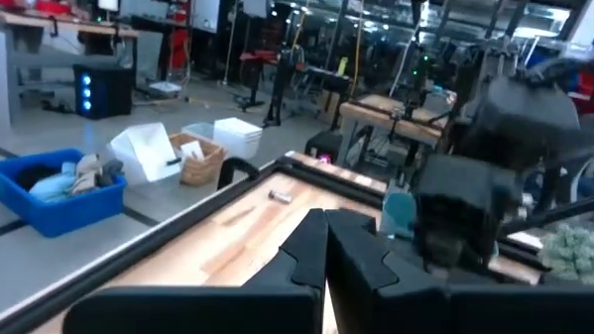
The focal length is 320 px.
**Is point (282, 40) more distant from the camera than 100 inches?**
yes

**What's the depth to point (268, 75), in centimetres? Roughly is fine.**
503

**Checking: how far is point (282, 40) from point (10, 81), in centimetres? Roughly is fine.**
329

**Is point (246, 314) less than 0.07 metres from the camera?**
yes

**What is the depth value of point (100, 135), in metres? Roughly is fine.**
2.81

